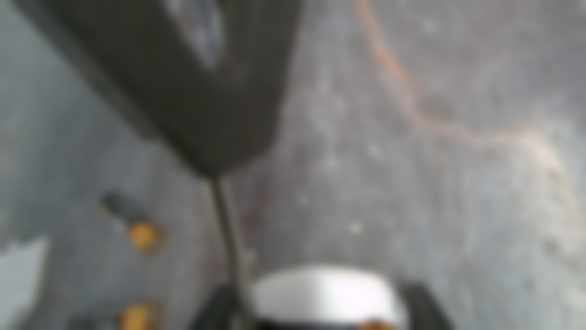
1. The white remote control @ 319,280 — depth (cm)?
The range from the camera to the white remote control @ 319,280 is 9 cm.
